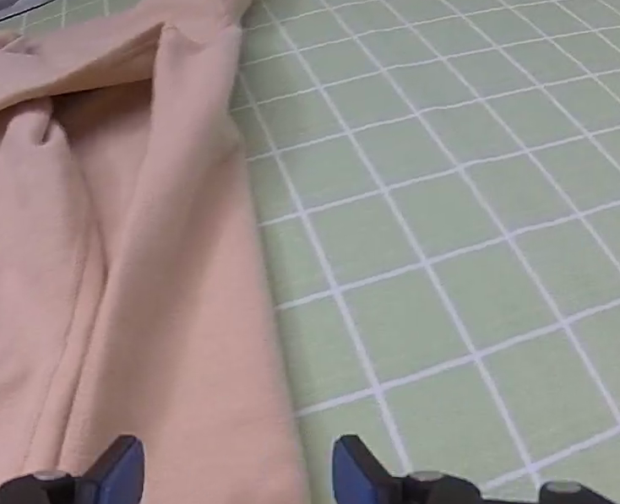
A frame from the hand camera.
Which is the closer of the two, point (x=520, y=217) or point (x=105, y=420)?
point (x=105, y=420)
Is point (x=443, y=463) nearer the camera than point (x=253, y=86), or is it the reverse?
point (x=443, y=463)
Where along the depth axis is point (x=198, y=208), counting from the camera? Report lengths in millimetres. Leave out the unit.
280
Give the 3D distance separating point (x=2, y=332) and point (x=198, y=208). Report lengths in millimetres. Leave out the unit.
103
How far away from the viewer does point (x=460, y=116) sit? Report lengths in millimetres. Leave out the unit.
320
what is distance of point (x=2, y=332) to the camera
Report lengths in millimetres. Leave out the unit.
242
